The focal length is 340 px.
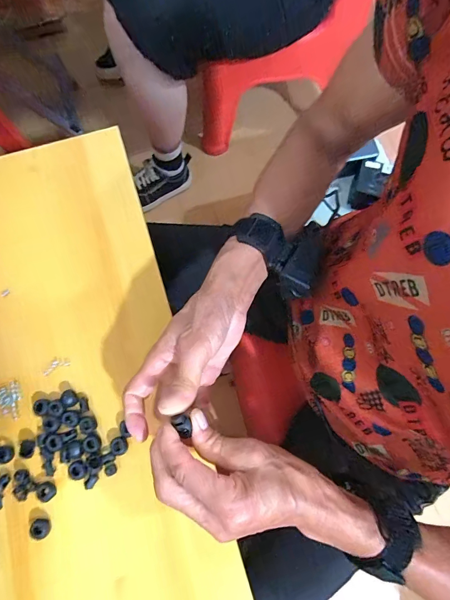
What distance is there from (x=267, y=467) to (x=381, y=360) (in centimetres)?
13.2

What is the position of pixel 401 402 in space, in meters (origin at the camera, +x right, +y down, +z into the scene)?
(0.146, 0.087, 0.285)

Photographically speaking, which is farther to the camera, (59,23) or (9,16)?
(59,23)

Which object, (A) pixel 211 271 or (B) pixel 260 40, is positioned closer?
(A) pixel 211 271

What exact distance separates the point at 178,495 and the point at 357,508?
0.426ft

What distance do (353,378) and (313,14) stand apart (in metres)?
0.685

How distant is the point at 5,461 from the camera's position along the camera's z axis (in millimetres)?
309

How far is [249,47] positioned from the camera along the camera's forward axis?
658 millimetres

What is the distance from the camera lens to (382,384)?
0.978 feet

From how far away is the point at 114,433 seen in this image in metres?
0.323

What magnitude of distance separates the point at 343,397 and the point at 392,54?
277mm

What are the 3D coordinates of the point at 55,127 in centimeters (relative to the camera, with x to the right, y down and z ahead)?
(-42.7, -42.5, 87.6)

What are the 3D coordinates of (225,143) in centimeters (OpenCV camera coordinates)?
(-0.3, -41.2, 95.0)

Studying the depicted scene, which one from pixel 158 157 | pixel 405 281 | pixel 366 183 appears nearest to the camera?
pixel 405 281

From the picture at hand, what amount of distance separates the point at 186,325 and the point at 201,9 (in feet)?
1.771

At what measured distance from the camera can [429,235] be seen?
0.637 feet

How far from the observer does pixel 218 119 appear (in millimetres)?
879

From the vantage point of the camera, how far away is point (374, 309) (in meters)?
0.268

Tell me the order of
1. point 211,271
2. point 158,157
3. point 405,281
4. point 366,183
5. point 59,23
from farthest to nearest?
1. point 59,23
2. point 158,157
3. point 366,183
4. point 211,271
5. point 405,281

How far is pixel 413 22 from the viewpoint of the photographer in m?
0.215

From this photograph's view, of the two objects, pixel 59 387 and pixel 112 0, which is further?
pixel 112 0

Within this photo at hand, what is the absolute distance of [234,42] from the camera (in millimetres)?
633

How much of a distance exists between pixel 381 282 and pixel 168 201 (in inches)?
29.58
